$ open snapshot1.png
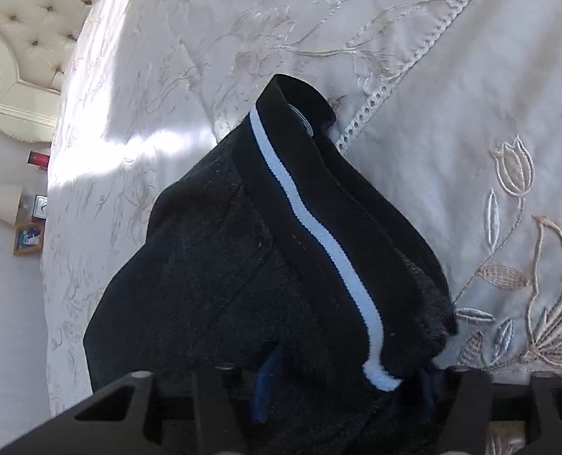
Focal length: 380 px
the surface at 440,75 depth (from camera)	15.5 cm
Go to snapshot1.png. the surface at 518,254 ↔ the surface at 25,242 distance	207.0 cm
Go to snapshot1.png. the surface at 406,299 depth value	11.0 cm
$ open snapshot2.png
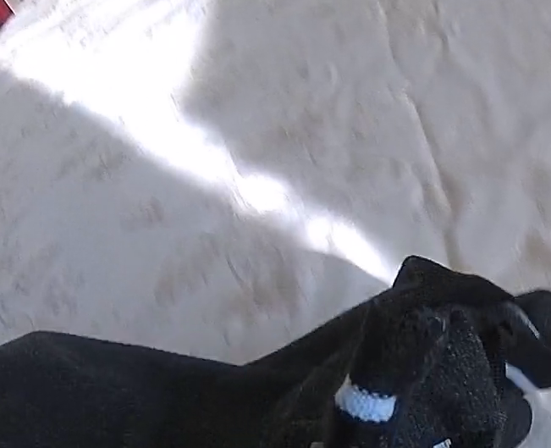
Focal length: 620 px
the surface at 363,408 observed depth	11.2 cm
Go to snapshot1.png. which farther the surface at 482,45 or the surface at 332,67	the surface at 332,67
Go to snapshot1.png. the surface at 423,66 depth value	16.4 cm
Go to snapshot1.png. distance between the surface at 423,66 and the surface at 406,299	11.7 cm
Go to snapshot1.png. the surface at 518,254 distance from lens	11.7 cm
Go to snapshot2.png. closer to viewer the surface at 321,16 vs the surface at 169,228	the surface at 169,228
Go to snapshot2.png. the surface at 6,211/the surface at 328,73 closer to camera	the surface at 328,73
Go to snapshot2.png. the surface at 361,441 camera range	11.1 cm
